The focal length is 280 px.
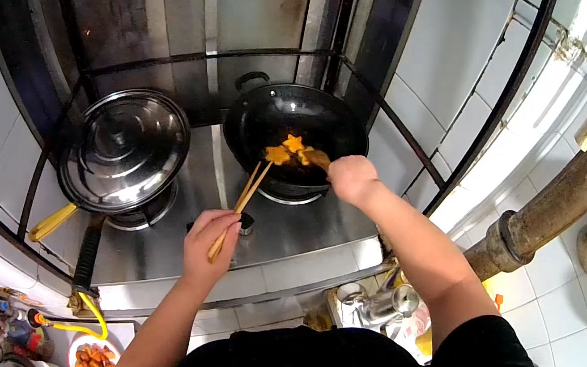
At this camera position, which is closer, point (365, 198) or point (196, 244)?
point (196, 244)

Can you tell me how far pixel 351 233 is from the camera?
89.7 cm

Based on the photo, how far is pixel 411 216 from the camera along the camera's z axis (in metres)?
0.370

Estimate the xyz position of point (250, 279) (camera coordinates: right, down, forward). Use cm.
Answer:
(-10.5, 23.7, 64.8)

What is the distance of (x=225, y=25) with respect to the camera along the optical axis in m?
0.649

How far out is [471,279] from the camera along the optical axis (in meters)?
0.288

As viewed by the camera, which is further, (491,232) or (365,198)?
(491,232)

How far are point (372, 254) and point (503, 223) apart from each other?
36.5cm

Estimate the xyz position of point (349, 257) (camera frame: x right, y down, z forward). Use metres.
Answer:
(0.154, 0.201, 0.724)

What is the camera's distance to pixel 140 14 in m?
0.521

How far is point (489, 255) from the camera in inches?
19.74

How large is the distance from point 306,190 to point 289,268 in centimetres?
20.7

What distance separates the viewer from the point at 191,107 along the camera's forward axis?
82.4cm

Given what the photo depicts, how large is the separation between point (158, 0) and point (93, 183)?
47.9 cm

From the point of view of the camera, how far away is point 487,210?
69.6 centimetres

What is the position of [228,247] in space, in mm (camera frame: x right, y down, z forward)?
(-92, 91, 378)

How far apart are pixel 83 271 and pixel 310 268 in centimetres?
52.6

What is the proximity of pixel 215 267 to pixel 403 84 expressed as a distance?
52.8 centimetres

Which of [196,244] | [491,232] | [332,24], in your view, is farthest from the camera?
[332,24]

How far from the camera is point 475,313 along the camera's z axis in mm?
256

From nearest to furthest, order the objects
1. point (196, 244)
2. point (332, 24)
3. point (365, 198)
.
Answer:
point (196, 244)
point (365, 198)
point (332, 24)

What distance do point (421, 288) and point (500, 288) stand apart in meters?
0.563
